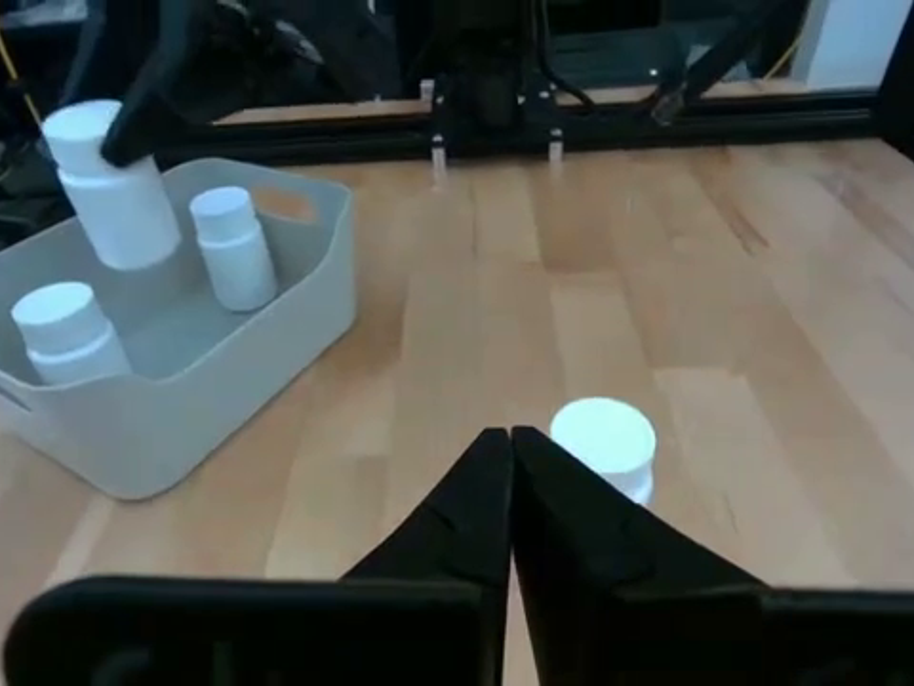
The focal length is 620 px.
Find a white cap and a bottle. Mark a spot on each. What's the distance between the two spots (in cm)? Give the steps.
White cap: pixel (59, 321), depth ≈ 28.3 cm
Bottle: pixel (233, 246), depth ≈ 36.6 cm
Difference across the image ≈ 7.2 cm
Depth difference = 36.6 - 28.3 = 8.3 cm
Distance = √(difference across the image² + depth difference²) = √(7.2² + 8.3²) = 11.0 cm
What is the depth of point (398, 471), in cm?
29.3
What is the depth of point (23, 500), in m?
0.292
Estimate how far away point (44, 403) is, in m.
0.243
